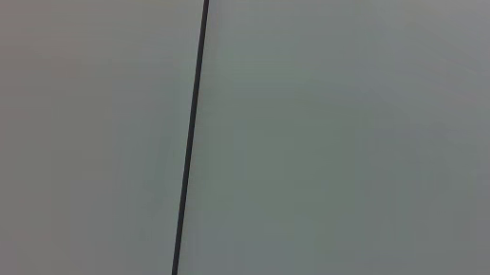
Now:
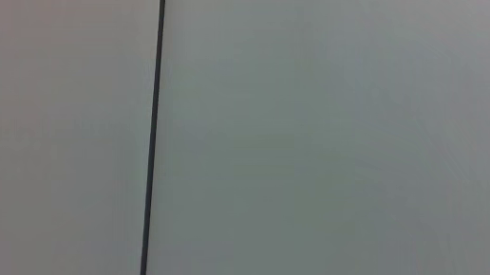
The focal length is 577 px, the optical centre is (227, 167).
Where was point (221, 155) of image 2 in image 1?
[260, 106]
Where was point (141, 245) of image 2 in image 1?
[180, 186]
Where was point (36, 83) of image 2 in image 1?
[90, 30]
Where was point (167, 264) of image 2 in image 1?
[204, 205]
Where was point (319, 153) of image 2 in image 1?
[355, 107]
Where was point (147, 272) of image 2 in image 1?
[185, 212]
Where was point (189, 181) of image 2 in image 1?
[228, 129]
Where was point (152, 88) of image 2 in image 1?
[197, 39]
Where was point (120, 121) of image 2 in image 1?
[165, 69]
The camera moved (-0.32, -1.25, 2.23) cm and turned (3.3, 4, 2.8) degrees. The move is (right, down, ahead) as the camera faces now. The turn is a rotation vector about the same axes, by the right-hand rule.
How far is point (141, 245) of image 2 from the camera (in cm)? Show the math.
Same point in image 1: (180, 186)
Lens distortion: small
Without the rotation = (180, 186) rotated by (-3.3, -4, -2.8) degrees = (141, 223)
Disparity in y = 223 − 245 = -22 px
Pixels from centre = 223 − 167 = 56 px
Depth = (focal length × move down − pixels from centre × move ahead) ÷ disparity = (577 × (-1.25) − 56 × 2.23) ÷ (-22) = (-721.25 − 124.88) ÷ (-22) = -846.13 ÷ (-22) = 38.5 cm
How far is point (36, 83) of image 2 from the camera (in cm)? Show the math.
Same point in image 1: (90, 30)
Lens distortion: small
Without the rotation = (90, 30) rotated by (-3.3, -4, -2.8) degrees = (43, 70)
Disparity in y = 70 − 83 = -13 px
Pixels from centre = 70 − 167 = -97 px
Depth = (focal length × move down − pixels from centre × move ahead) ÷ disparity = (577 × (-1.25) − (-97) × 2.23) ÷ (-13) = (-721.25 − (-216.31)) ÷ (-13) = -504.94 ÷ (-13) = 38.8 cm
